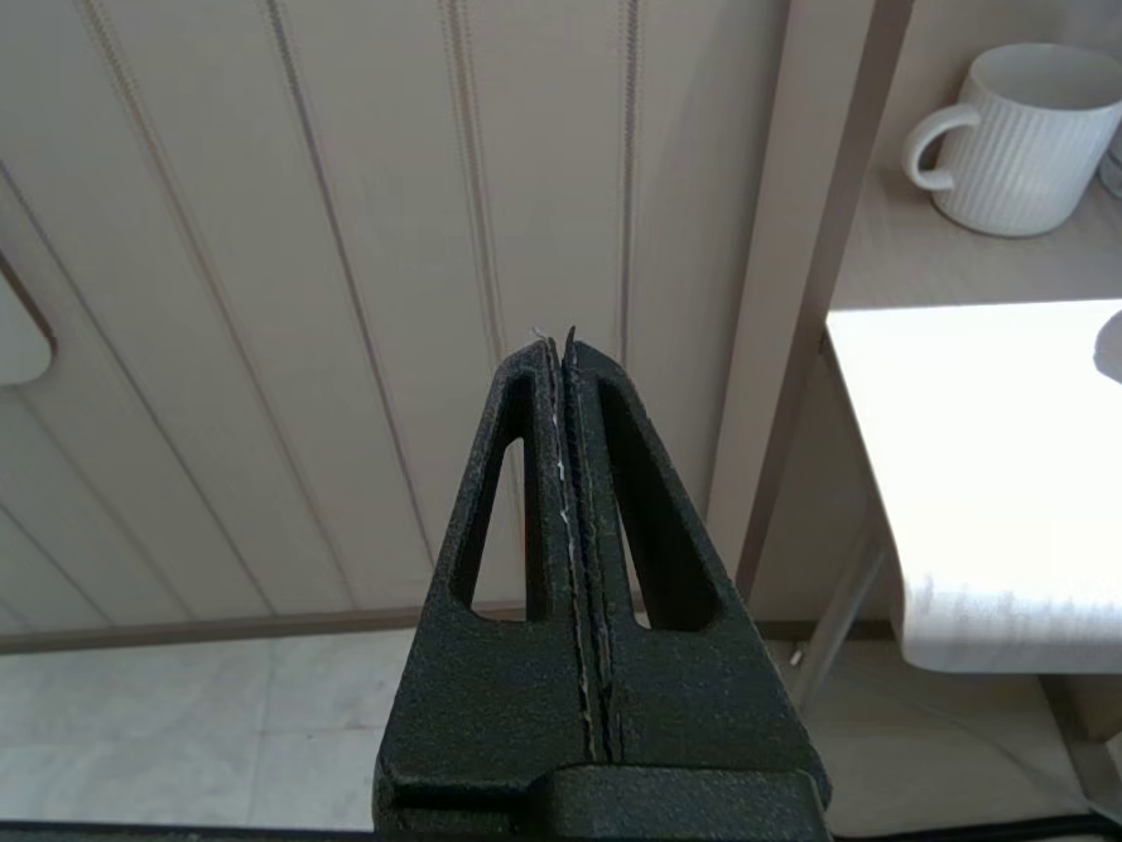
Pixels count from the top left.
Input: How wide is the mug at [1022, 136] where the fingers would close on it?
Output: 8.9 centimeters.
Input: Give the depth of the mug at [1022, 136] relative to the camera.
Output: 46.5 centimeters.
